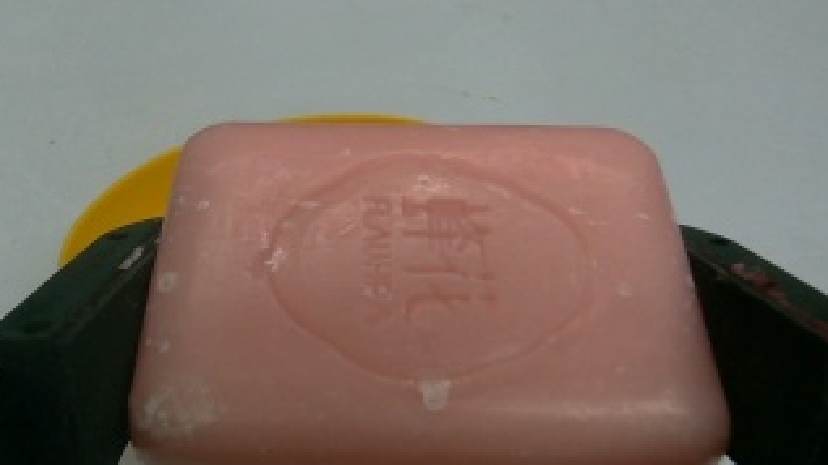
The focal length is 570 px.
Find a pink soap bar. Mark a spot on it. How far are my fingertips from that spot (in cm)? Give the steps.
Where the fingertips would meet: pixel (398, 254), depth ≈ 11.4 cm
Pink soap bar: pixel (424, 320), depth ≈ 6.6 cm
Ahead = object depth − fingertip depth = 6.6 − 11.4 = -4.8 cm
Right of the fingertips ≈ -0.1 cm
Down from the fingertips ≈ 0.4 cm
Distance = √(ahead² + right² + down²) = √((-4.8)² + (-0.1)² + 0.4²) = 4.8 cm
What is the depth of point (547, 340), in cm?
6.5
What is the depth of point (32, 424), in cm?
6.1
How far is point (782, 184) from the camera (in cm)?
24.8
